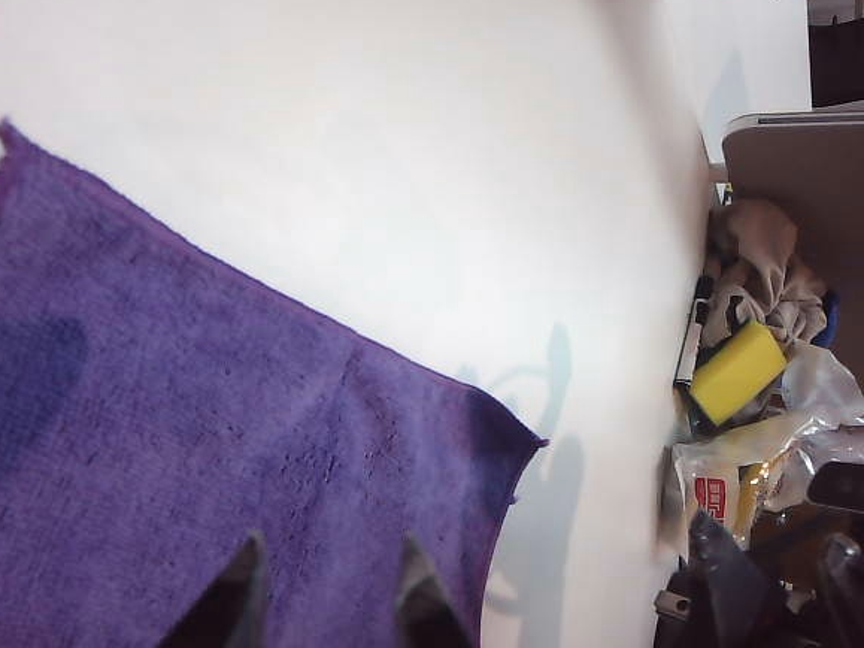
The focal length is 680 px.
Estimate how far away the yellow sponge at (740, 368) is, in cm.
71.4
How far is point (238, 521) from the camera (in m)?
0.20
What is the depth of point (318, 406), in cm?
23.6
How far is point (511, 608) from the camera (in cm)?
41.2
